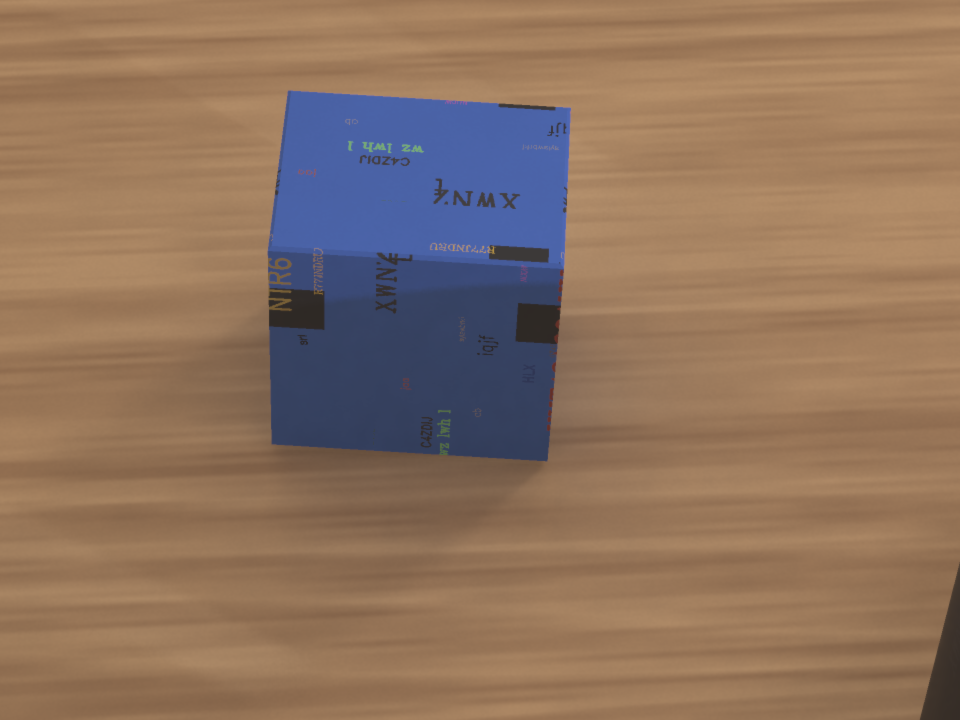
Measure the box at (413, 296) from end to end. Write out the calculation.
True size: about 8.1 cm
Endpoints: (404, 452), (425, 99)
Apparent size = sqrt((425 - 404)^2 + (452 - 99)^2) = 354 px
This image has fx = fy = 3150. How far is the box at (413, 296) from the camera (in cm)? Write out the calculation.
Distance = focal length * true size / apparent size = 3150 * 8.1 / 354 = 72.1 cm
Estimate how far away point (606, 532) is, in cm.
70.6
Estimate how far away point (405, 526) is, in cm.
70.5
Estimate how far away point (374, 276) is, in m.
0.673
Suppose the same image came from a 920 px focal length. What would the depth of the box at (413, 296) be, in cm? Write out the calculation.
Distance = focal length * true size / apparent size = 920 * 8.1 / 354 = 21.1 cm
